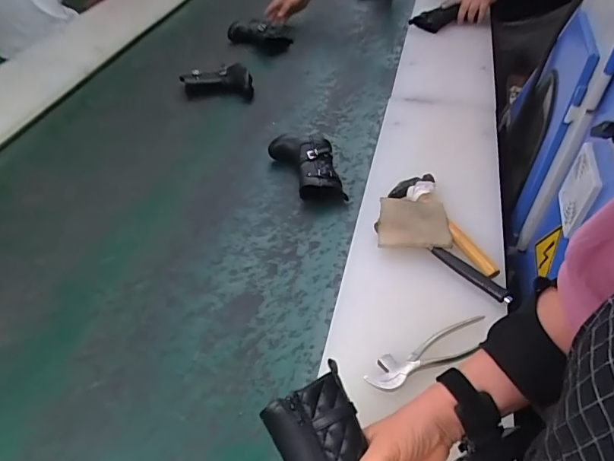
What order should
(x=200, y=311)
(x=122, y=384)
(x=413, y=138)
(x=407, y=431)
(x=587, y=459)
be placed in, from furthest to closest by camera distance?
(x=413, y=138)
(x=200, y=311)
(x=122, y=384)
(x=407, y=431)
(x=587, y=459)

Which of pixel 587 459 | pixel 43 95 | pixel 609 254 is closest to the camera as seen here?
pixel 587 459

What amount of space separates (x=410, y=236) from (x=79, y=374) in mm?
543

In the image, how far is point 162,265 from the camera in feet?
2.606

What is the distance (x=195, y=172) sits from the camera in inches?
38.06

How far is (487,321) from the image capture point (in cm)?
62.5

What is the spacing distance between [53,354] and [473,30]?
1.311 m

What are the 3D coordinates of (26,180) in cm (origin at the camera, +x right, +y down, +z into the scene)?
(-62.4, -11.1, 97.8)

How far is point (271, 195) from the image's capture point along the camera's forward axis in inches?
36.24

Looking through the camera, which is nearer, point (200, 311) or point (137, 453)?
point (137, 453)

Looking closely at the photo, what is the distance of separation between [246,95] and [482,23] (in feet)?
2.333

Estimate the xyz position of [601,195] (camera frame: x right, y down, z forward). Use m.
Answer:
(0.360, -0.043, 0.539)

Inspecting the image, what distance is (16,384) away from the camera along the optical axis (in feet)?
2.037

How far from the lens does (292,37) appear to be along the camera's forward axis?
140.1cm

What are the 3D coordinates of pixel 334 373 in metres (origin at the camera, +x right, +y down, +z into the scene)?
(0.027, 0.140, 0.432)

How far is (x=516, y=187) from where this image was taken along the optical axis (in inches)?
43.07

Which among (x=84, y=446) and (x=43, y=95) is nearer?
(x=84, y=446)

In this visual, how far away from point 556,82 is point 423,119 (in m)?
0.311

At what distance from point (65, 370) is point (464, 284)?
1.986ft

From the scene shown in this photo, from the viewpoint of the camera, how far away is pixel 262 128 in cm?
109.4

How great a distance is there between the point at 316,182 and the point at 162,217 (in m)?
0.319

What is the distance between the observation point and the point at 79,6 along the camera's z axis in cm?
214.9

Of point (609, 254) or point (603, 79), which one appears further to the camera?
point (603, 79)
